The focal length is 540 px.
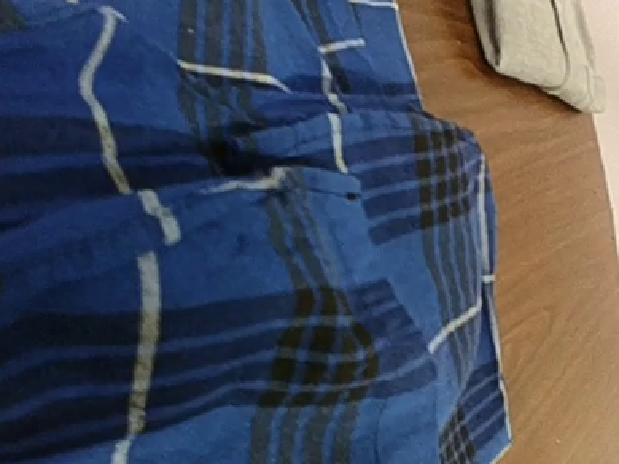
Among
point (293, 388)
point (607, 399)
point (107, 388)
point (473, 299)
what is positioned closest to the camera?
point (107, 388)

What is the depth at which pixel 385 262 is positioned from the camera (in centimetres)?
19.0

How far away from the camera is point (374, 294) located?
170mm

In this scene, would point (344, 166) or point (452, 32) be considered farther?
point (452, 32)

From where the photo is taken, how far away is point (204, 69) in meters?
0.165

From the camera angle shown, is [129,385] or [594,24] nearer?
[129,385]

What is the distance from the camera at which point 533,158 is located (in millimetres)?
399

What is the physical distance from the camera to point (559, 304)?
0.405 m

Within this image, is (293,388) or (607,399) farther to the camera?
(607,399)

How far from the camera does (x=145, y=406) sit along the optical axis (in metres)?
0.118

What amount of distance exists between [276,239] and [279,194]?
0.48 inches

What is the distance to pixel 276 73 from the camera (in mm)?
185

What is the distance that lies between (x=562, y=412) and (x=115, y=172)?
1.358 ft

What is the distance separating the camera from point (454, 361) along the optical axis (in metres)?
0.215

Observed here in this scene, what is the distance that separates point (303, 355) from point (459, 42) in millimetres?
278

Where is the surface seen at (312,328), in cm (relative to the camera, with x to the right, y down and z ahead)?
(0.1, 2.5, 13.6)

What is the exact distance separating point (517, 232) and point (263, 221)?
28.0 centimetres

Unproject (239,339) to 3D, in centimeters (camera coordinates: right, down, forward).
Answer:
(-1.7, 2.6, 12.5)

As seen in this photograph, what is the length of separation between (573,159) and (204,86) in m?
0.430

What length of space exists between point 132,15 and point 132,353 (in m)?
0.104

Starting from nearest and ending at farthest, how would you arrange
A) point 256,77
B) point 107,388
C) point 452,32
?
point 107,388, point 256,77, point 452,32

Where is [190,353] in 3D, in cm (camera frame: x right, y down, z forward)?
(-2.8, 2.8, 11.9)

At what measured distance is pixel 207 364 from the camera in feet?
0.404
